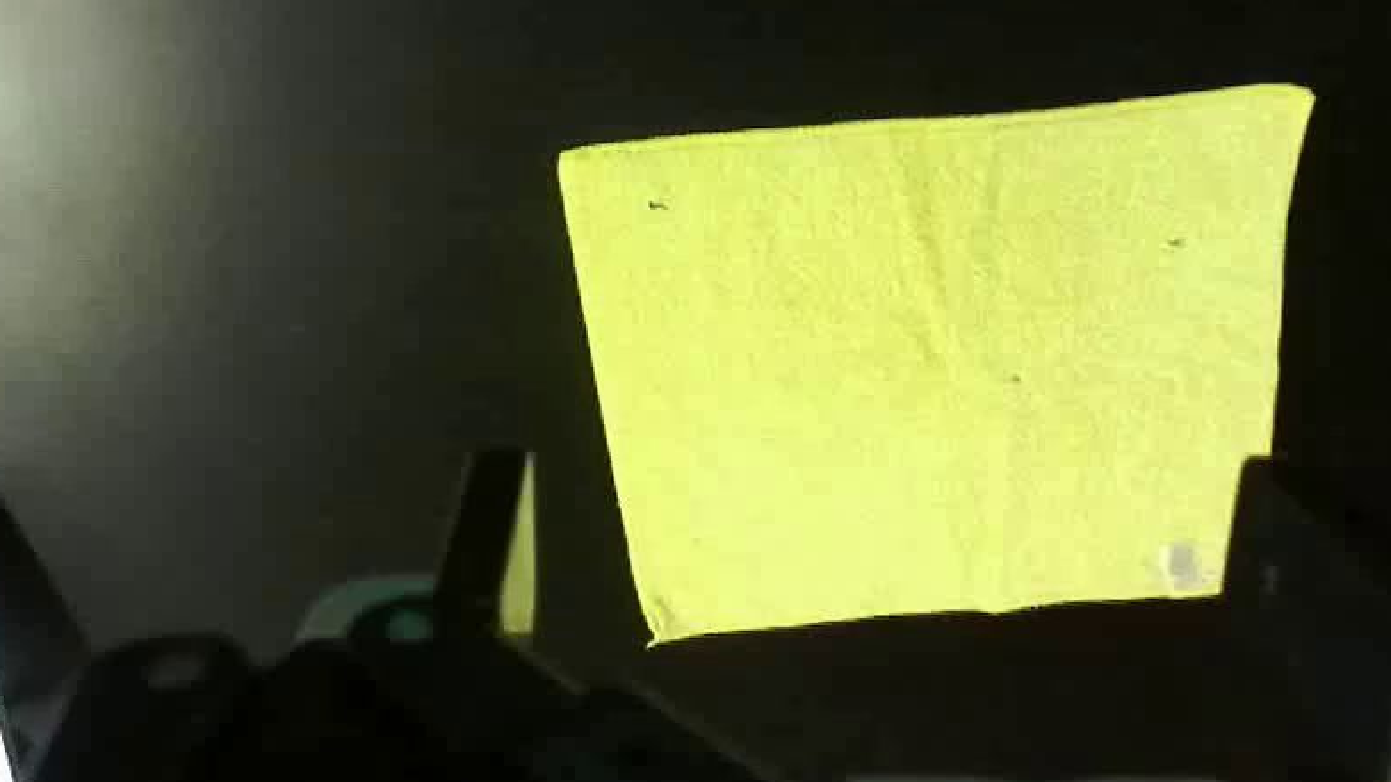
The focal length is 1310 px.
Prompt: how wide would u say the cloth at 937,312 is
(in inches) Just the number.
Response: 14

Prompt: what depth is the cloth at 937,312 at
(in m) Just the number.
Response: 0.68

